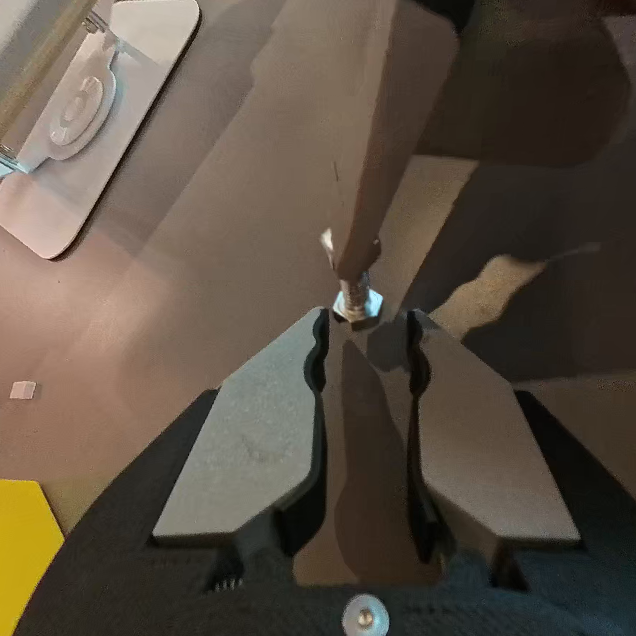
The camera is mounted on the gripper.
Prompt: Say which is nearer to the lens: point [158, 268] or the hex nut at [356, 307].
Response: The hex nut at [356, 307]

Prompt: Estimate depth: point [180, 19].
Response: 334 millimetres

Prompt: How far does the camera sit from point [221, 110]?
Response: 272 millimetres

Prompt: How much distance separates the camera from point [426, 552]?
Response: 120 millimetres

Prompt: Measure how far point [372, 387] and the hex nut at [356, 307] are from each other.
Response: 37 millimetres

